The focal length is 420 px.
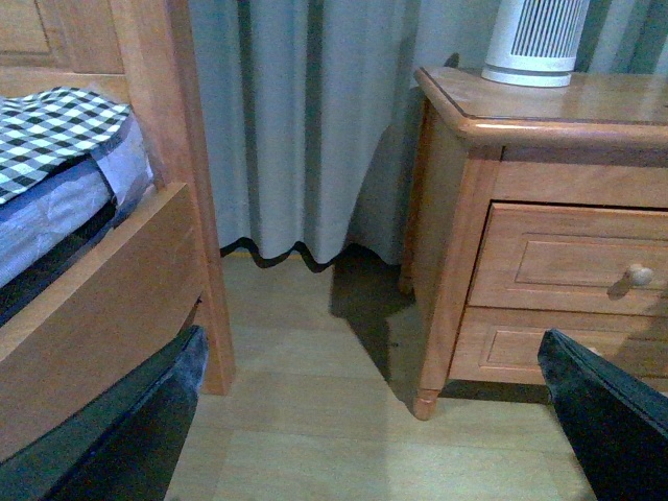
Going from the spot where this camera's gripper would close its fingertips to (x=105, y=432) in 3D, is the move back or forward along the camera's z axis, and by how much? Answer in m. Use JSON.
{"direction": "back", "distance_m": 0.036}

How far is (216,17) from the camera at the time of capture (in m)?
0.749

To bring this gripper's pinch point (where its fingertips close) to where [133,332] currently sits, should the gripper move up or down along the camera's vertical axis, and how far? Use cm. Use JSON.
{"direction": "down", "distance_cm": 5.0}

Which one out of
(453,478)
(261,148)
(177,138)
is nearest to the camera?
(177,138)

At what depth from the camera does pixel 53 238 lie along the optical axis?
31.9 centimetres

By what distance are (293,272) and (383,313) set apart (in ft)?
0.847

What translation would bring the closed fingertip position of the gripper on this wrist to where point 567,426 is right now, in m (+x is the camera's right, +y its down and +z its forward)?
(0.044, 0.017, -0.009)

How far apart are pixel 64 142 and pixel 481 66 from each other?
68.9cm

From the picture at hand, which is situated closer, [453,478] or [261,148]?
[453,478]

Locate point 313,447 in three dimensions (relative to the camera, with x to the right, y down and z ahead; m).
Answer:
(-0.030, 0.290, 0.632)

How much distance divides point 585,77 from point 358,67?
393 mm

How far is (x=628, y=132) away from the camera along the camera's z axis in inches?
16.06

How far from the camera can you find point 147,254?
1.354 ft

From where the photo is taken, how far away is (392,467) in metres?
0.606

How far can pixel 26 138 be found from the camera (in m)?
0.342

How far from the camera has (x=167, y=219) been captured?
1.477 ft

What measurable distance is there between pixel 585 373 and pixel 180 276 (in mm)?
470

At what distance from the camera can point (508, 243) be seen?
1.590 feet

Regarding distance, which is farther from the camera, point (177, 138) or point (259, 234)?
point (259, 234)

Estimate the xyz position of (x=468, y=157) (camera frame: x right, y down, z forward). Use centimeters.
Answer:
(14.1, -10.5, 43.7)

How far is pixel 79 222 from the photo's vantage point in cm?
34.6

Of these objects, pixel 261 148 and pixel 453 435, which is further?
pixel 261 148

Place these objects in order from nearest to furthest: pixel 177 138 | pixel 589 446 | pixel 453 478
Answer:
pixel 589 446
pixel 177 138
pixel 453 478

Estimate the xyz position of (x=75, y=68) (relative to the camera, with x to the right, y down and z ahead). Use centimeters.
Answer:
(-27.6, -20.2, 44.2)

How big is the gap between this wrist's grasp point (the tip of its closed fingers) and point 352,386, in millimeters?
663

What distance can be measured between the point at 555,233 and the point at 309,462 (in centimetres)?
45.9

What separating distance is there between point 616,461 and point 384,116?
843 millimetres
